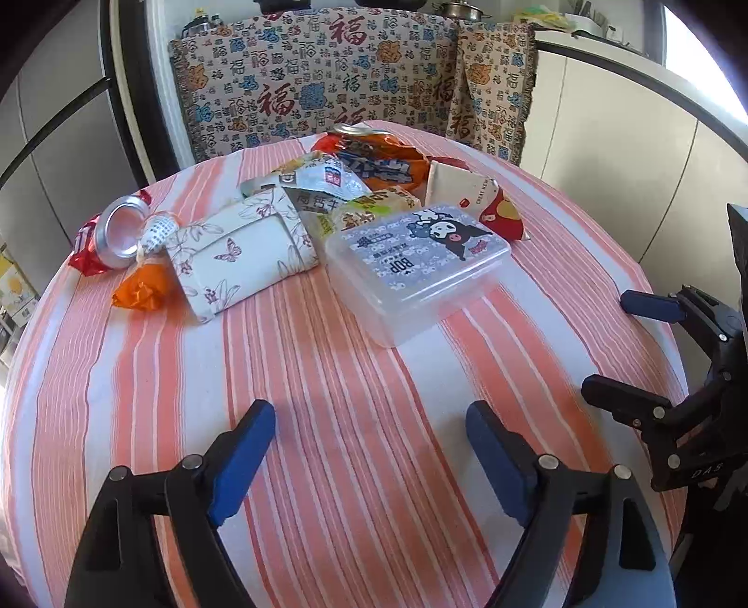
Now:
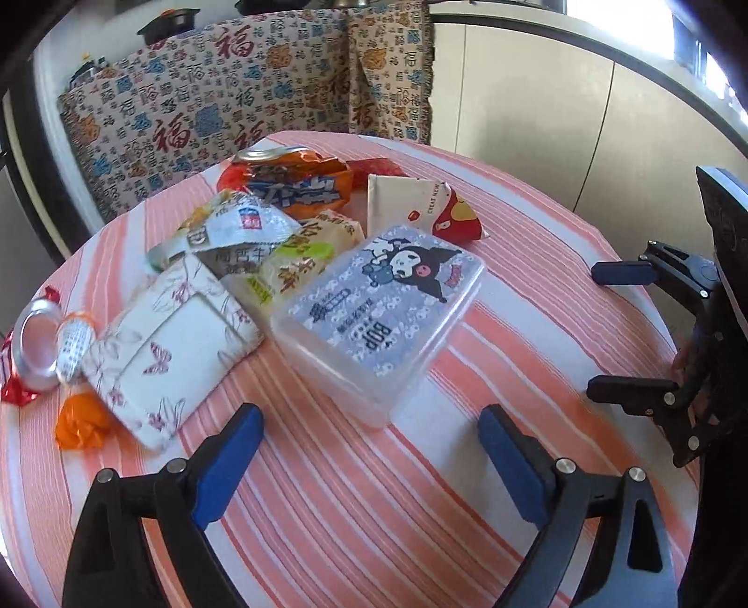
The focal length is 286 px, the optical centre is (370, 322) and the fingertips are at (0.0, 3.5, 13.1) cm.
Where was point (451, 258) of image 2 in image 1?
[481, 235]
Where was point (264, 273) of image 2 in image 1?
[332, 215]
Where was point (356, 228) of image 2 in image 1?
[416, 203]
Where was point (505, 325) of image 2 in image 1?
[522, 311]
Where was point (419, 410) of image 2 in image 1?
[422, 346]
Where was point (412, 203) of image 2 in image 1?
[464, 192]
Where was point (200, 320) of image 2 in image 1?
[273, 233]
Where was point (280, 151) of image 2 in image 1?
[368, 131]
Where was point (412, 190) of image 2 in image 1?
[466, 181]
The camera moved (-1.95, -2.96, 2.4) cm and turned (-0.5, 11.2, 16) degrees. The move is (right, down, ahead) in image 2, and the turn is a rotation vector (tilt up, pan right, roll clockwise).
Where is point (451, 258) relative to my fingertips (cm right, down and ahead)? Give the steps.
Match in image 1: (481, 235)
Lens distortion: too large to triangulate
Estimated depth ≈ 11.5 cm
Right of the camera ≈ 3.4 cm
Down from the camera ≈ -2.7 cm
From the fingertips = (right, down, depth) − fingertips = (3.4, -2.7, 11.5) − (0.0, 3.5, 13.1) = (3.4, -6.2, -1.6) cm
Between the fingers? no
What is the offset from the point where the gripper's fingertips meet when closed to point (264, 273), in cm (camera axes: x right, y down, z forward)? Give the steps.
Match in image 1: (332, 215)
Lens distortion: too large to triangulate
Estimated depth ≈ 13.0 cm
Right of the camera ≈ -5.1 cm
Down from the camera ≈ -2.4 cm
From the fingertips = (right, down, depth) − fingertips = (-5.1, -2.4, 13.0) − (0.0, 3.5, 13.1) = (-5.1, -5.9, -0.1) cm
Between the fingers? no
